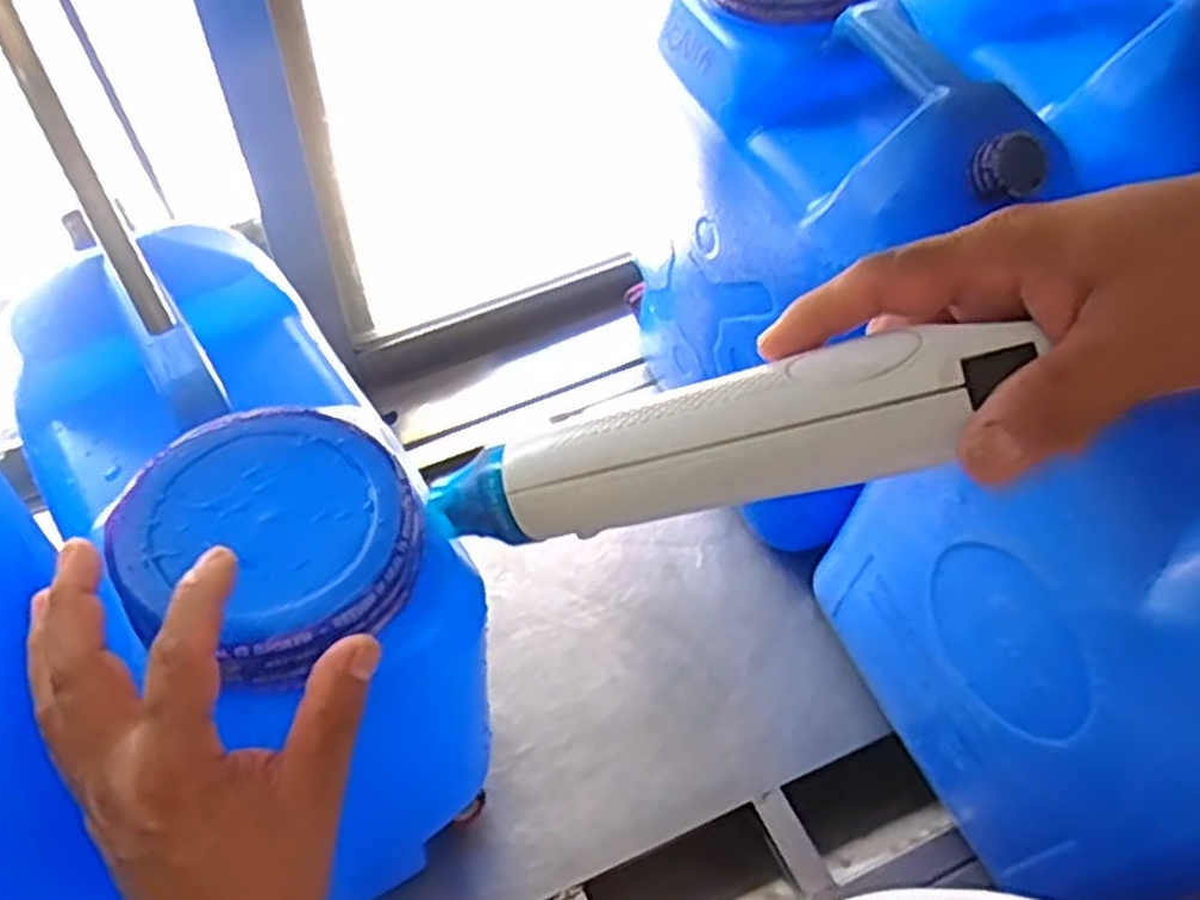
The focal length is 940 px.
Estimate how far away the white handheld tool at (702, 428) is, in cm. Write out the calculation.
Edge pixels: (430, 496), (1038, 356)
Real span across the line of sight ≈ 20.8 cm
Apparent span = sqrt((1038 - 430)^2 + (496 - 356)^2) = 624 px
Distance = focal length * real span / apparent span = 940 * 20.8 / 624 = 31.3 cm
